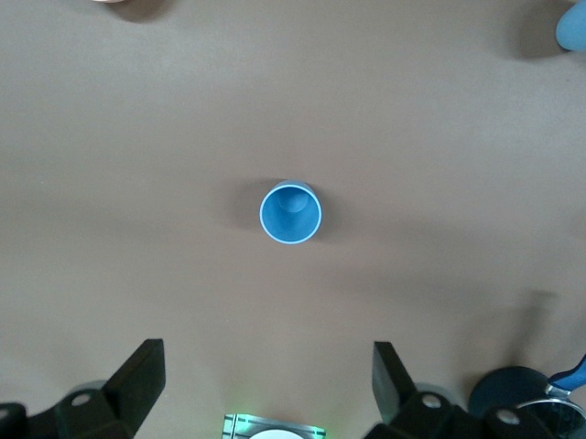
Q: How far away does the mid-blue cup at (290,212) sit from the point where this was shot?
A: roughly 55.3 centimeters
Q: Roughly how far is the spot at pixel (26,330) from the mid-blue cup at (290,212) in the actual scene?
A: roughly 53.5 centimeters
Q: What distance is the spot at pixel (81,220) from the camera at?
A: roughly 57.5 centimeters
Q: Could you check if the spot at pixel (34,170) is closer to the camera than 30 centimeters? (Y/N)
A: N
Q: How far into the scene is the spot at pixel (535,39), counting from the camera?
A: roughly 47.9 centimeters
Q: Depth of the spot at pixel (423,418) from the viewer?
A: roughly 9.7 centimeters
